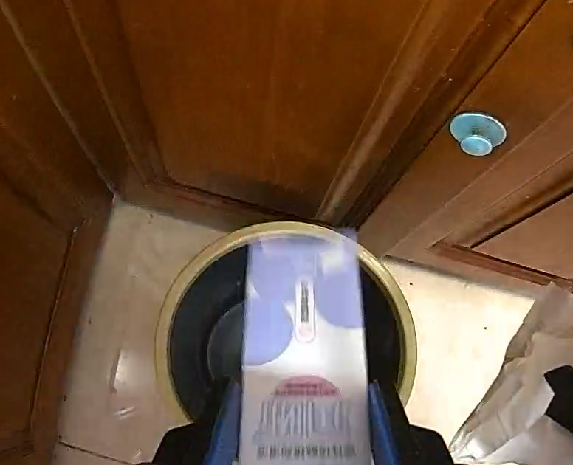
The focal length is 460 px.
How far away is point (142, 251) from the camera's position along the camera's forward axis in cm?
64.2

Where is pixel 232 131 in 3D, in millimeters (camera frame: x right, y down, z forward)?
(-46, -87, 381)

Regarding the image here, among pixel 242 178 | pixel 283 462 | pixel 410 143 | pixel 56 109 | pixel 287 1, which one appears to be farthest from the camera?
pixel 242 178

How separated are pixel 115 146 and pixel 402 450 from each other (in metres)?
0.462

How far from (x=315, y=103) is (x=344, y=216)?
0.703 ft

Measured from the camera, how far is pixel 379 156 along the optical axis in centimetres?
35.6

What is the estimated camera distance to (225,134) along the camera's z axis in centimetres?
39.1

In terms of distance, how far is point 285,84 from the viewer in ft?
0.976

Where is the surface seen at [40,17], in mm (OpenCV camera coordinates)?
(-174, -155, 264)

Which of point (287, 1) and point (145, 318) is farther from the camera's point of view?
point (145, 318)

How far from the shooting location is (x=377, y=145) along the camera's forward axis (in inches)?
13.34

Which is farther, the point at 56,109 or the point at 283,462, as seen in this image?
the point at 56,109

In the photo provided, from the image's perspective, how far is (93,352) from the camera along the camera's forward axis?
0.594 metres

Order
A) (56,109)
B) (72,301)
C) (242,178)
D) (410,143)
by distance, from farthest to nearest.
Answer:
1. (72,301)
2. (242,178)
3. (56,109)
4. (410,143)

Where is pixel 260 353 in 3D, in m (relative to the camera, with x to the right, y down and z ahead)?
(-0.006, 0.028, 0.105)

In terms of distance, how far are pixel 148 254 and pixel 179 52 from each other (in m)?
0.406

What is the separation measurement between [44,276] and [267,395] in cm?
46.0

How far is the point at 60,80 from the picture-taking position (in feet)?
1.137

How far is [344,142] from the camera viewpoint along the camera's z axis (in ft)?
1.149

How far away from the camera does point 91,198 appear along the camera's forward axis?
0.552 meters

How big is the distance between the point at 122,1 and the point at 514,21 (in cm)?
22.1

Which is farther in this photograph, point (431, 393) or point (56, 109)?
point (431, 393)

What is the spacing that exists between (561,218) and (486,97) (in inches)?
8.54
